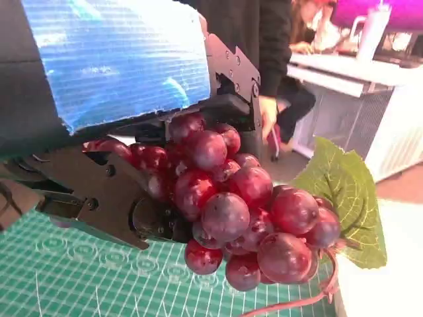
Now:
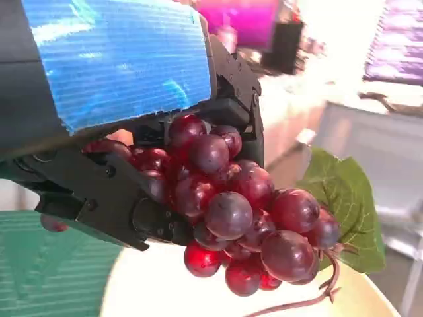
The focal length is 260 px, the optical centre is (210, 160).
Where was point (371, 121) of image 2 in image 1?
out of view
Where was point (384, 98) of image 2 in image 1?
out of view
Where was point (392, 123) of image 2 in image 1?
out of view
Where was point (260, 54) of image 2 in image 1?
[412, 35]
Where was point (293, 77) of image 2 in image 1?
out of view
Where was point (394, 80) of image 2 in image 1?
out of view
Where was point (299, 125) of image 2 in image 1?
out of view
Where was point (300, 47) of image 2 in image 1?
out of view
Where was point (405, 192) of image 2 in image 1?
out of view
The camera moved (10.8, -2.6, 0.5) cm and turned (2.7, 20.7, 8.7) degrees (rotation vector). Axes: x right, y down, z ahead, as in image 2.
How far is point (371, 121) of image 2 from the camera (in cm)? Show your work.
Same point in image 1: out of view, so can't triangulate
Estimated depth ≈ 88.4 cm
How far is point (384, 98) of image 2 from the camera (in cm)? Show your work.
Same point in image 1: out of view, so can't triangulate
Estimated depth ≈ 125.6 cm
